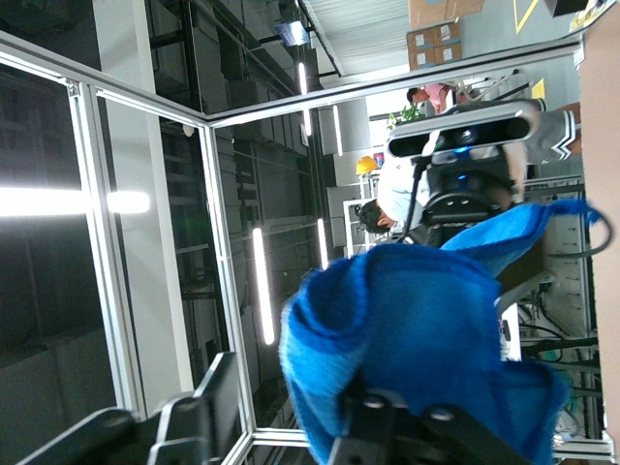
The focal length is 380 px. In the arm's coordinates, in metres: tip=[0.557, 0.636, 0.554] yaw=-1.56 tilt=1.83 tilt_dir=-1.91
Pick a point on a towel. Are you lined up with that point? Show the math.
Towel: pixel (403, 315)
Where the gripper would land, going straight down: (524, 374)
Error right in the picture ≈ -0.024 m
Error up in the picture ≈ -0.023 m, after correcting for the viewing angle (in raw pixels, the point is above the landing spot)
Picture right, in the arm's axes = (cos(yaw), sin(yaw)) = (cos(-1.56), sin(-1.56)) = (0.011, -1.000)
Picture up, in the arm's axes = (-sin(yaw), cos(yaw)) = (1.000, 0.011)
Move = error right × picture right + error up × picture up = -0.024 × (0.011, -1.000) + (-0.023) × (1.000, 0.011) = (-0.023, 0.024) m
Target = tip + move = (0.557, 0.636) + (-0.023, 0.024) = (0.534, 0.660) m
Distance to move = √((-0.023)² + 0.024²) = 0.033 m
Lined up (within 0.02 m)? 0.033 ≥ 0.02, so no
